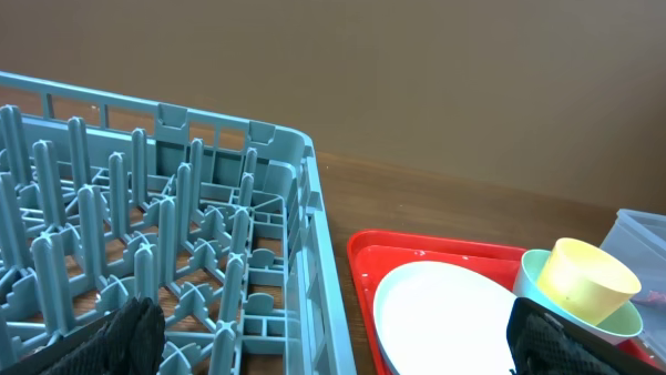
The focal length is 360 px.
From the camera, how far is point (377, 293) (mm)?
322 millimetres
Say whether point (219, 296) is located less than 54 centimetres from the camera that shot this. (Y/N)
Y
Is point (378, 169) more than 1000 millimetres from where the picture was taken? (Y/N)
N
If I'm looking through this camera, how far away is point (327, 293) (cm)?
20.1 centimetres
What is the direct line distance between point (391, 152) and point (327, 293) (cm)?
47.6 centimetres
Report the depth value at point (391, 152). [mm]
648 millimetres
